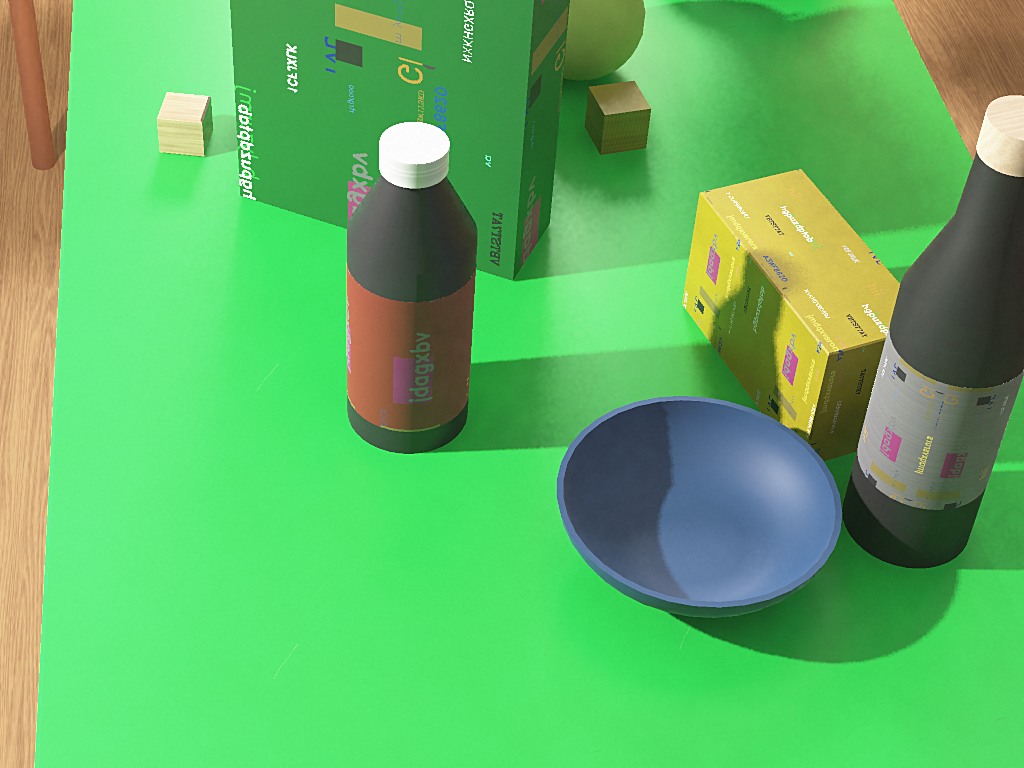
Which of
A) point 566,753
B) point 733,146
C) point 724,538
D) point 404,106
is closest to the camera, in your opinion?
point 566,753

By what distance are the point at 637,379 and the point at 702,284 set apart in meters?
0.06

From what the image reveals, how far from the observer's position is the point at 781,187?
3.117ft

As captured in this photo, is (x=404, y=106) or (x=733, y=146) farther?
(x=733, y=146)

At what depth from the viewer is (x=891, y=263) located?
40.57 inches

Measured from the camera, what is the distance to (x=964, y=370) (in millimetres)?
787

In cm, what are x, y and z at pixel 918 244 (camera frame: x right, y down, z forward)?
(22.2, -7.6, 104.4)

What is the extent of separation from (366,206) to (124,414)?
17.3 centimetres

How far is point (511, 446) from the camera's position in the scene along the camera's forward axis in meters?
0.92

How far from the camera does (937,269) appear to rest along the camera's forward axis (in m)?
0.78

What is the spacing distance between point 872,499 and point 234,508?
0.29 metres

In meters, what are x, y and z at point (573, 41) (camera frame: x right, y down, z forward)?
(0.035, -0.196, 1.092)

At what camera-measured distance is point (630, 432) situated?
0.90 m

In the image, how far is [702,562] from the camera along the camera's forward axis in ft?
2.83

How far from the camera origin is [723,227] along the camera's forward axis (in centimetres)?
93.0

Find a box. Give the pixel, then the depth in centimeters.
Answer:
[791, 304], 88.6 centimeters

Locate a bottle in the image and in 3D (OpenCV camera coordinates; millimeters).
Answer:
(410, 298), at (-45, -38, 839)

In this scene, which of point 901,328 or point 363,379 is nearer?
point 901,328

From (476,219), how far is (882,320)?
222 millimetres
